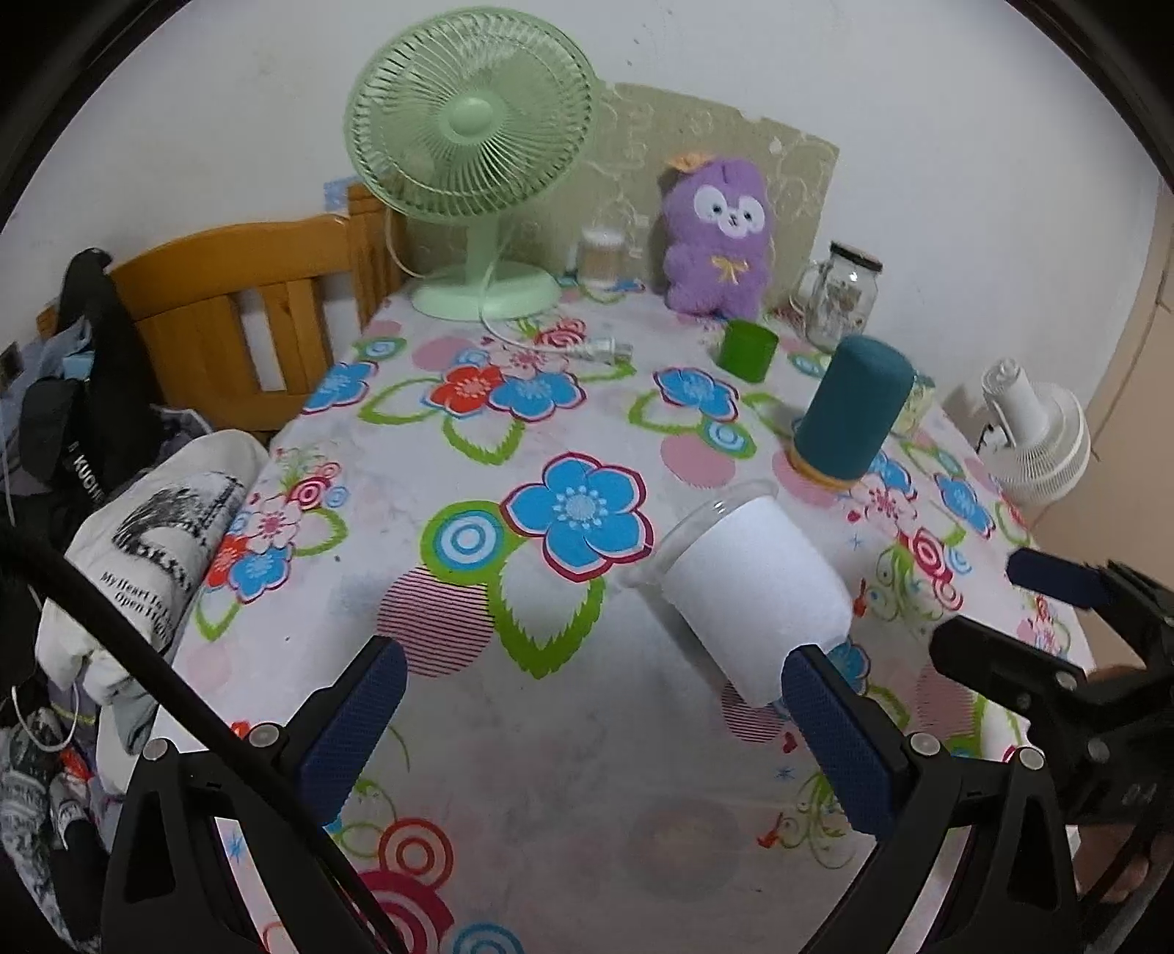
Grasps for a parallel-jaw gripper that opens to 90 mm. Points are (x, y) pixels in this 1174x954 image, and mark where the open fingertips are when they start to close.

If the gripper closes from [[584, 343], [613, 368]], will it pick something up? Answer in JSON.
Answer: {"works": true}

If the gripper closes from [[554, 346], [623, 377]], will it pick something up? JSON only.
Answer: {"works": false, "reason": "slips"}

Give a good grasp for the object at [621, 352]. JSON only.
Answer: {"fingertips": [[569, 341], [634, 371]]}

